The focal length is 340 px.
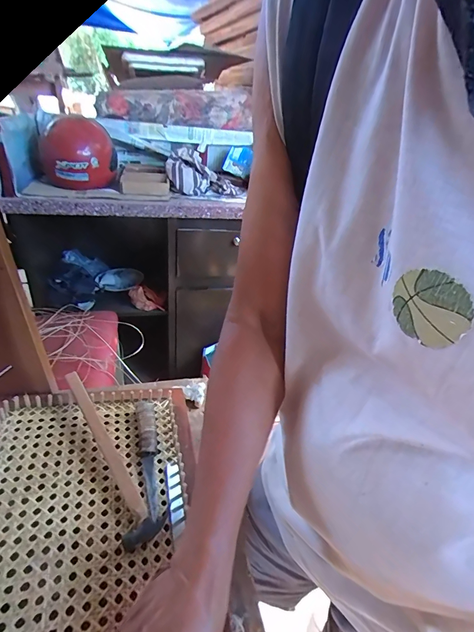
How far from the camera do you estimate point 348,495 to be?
0.257 metres

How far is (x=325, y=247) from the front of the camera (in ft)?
0.711

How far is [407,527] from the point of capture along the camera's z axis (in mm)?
222

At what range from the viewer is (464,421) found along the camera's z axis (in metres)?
0.182

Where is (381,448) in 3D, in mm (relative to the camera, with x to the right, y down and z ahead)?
(98, 90, 235)

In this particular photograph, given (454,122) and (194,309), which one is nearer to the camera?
(454,122)

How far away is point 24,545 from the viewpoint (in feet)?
1.256

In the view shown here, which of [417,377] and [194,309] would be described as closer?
[417,377]

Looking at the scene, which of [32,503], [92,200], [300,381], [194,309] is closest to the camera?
[300,381]

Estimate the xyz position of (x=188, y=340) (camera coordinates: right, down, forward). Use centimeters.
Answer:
(-22.4, 11.3, 159.6)

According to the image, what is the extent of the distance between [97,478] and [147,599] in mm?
201

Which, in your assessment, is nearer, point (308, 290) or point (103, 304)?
point (308, 290)

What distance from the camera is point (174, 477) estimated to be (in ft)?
1.590

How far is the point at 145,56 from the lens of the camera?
1979mm

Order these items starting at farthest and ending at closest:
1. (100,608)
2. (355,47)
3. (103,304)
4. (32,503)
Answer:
(103,304) → (32,503) → (100,608) → (355,47)

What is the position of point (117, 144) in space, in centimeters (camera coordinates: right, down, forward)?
(-50.5, -72.6, 146.2)

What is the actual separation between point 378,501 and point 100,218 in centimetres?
115.3

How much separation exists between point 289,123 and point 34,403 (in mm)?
526

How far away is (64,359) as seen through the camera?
99.1 centimetres

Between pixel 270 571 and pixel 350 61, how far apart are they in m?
0.633

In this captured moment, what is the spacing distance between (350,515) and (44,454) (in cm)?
41.1

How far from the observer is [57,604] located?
350 mm

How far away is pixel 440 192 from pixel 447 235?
0.019 meters
